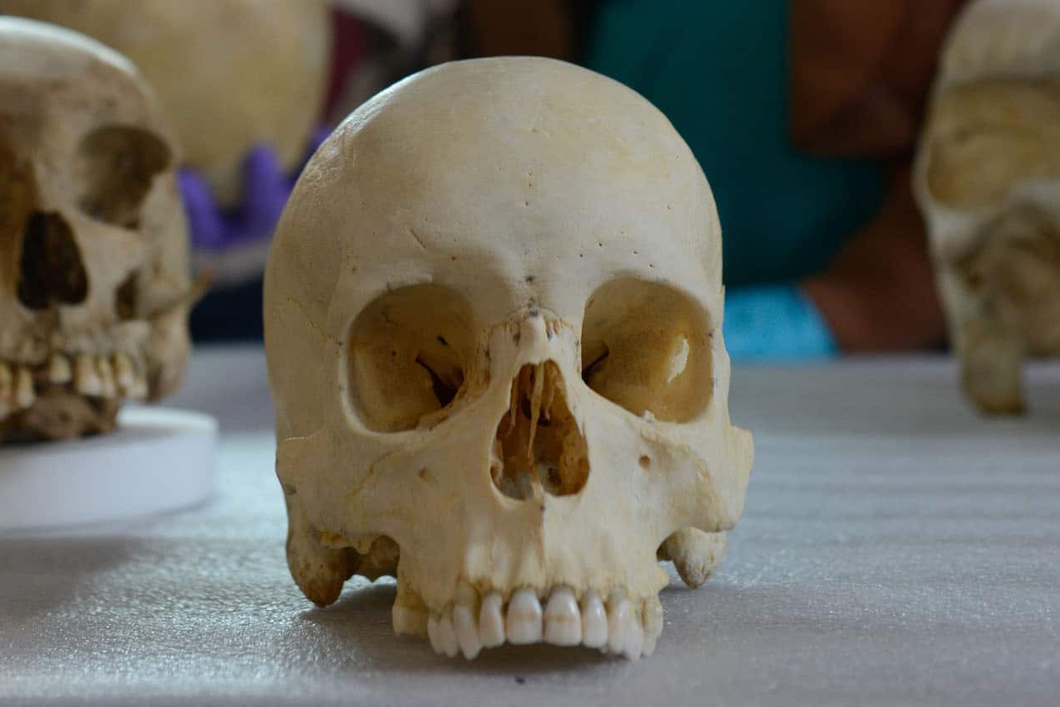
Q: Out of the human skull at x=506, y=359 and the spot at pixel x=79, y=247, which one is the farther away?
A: the spot at pixel x=79, y=247
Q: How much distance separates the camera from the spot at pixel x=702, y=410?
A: ~58.2 cm
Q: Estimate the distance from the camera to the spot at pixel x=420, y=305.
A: ~59.0 cm
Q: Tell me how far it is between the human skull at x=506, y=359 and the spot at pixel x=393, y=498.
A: ~5.3 cm
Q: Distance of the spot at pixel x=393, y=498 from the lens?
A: ~56.4 cm
